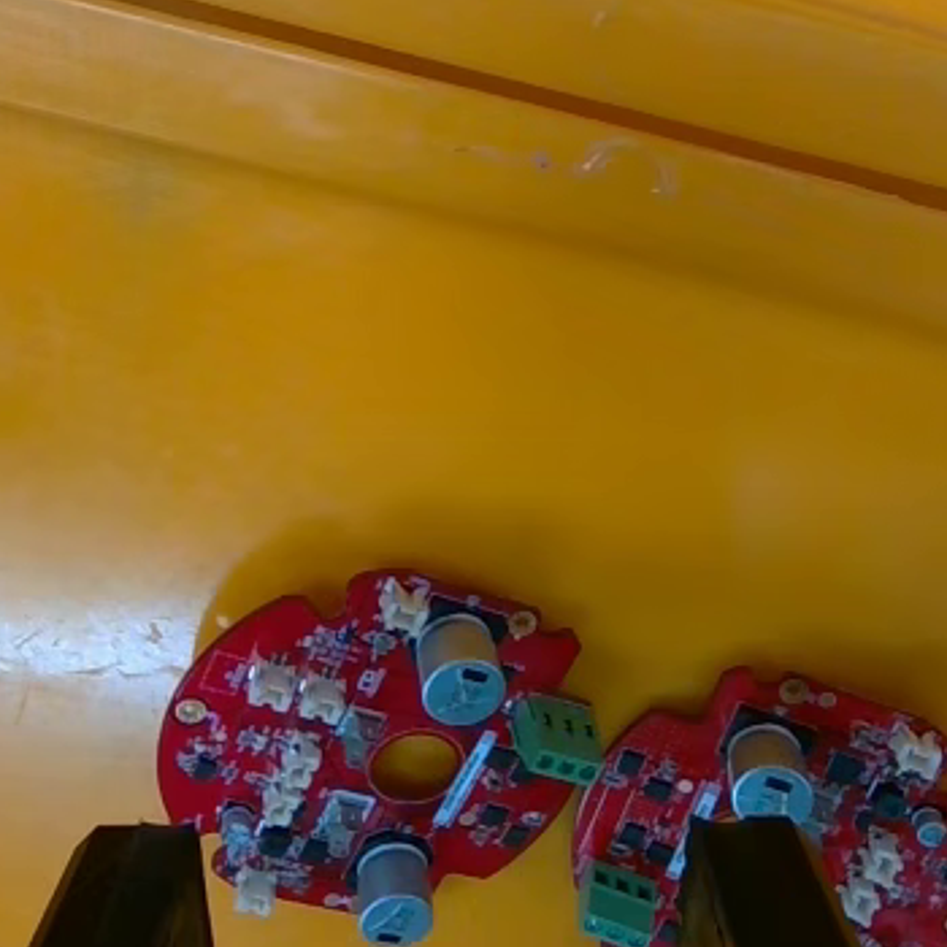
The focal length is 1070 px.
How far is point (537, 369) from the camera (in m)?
0.205
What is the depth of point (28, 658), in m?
0.229
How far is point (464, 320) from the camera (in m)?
0.202
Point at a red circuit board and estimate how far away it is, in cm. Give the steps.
Position in the image: (212, 742)
Edges: (164, 728), (513, 747)
Apparent size = sqrt((513 - 164)^2 + (747 - 728)^2) = 350 px
Physical size ≈ 7.3 cm
Depth = focal length * physical size / apparent size = 1070 * 7.3 / 350 = 22.3 cm
